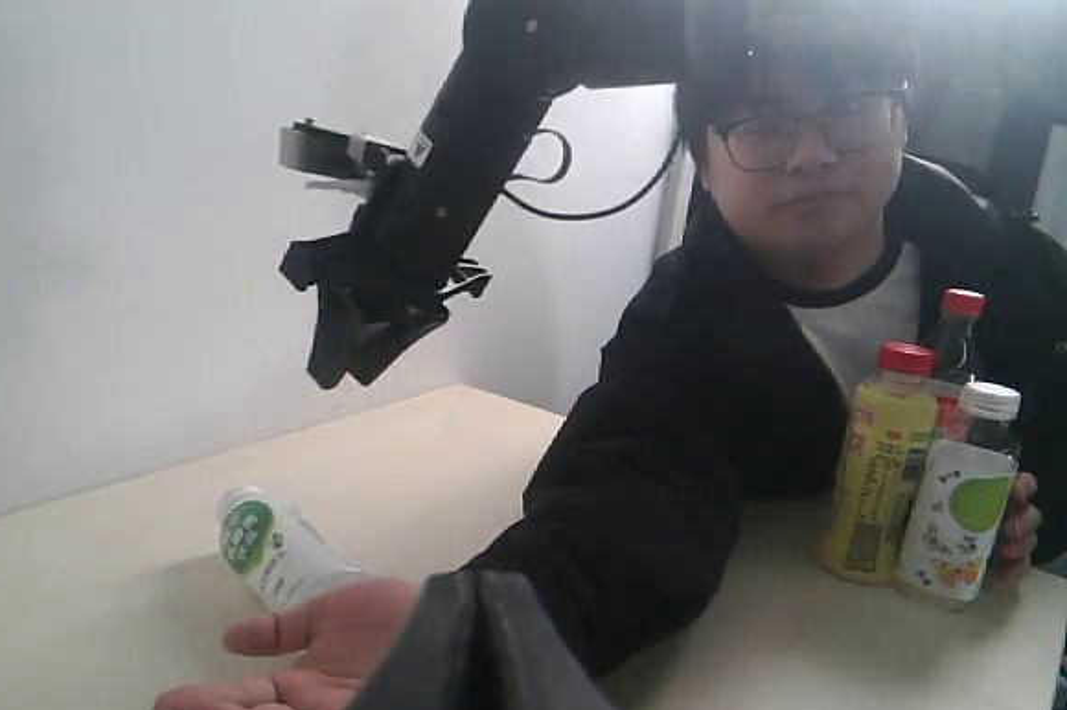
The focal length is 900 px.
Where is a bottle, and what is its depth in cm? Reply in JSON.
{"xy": [893, 412], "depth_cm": 69.7}
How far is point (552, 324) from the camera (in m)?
1.40
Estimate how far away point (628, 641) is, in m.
0.54
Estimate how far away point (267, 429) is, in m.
0.95
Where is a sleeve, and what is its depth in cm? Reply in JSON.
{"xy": [622, 541], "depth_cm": 56.1}
